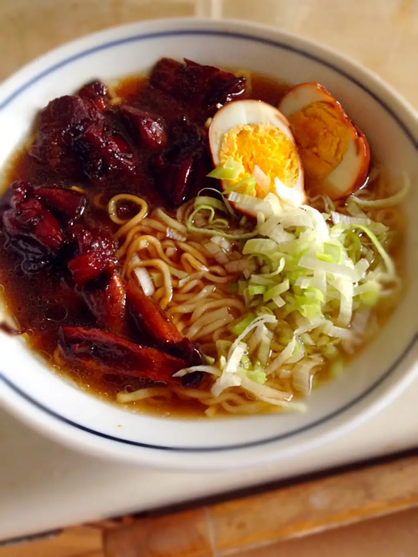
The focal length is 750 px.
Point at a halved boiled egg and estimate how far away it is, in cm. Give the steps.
Location: (325, 141)
Opposite edges: (300, 85), (350, 192)
Apparent size = √((350 − 300)² + (192 − 85)²) = 118 px
True size ≈ 5.6 cm
Depth = focal length × true size ÷ apparent size = 750 × 5.6 ÷ 118 = 35.6 cm
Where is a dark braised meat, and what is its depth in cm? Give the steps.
Location: (118, 355)
Opposite edges: (59, 337), (177, 370)
Apparent size = √((177 − 59)² + (370 − 337)²) = 123 px
True size ≈ 5.2 cm
Depth = focal length × true size ÷ apparent size = 750 × 5.2 ÷ 123 = 31.7 cm
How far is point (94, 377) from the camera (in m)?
0.32
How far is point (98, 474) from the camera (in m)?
0.30
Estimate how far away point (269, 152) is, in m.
0.35
